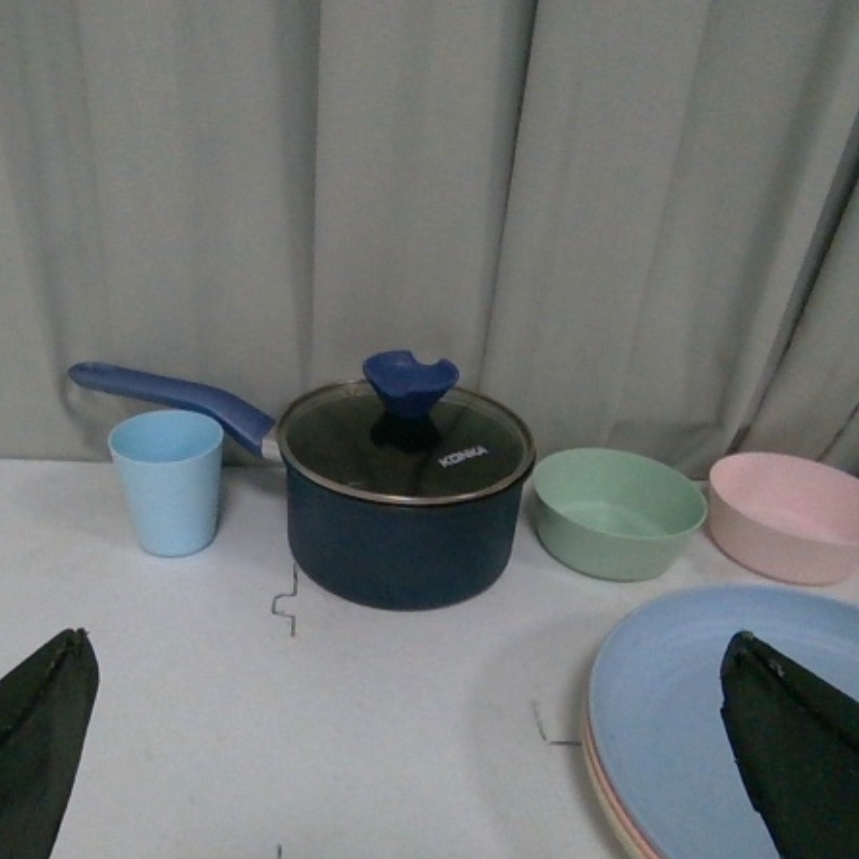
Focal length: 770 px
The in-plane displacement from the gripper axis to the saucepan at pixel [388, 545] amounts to 3.3 centimeters right and 20.2 centimeters down.
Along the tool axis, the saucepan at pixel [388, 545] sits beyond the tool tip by 30.7 centimeters.
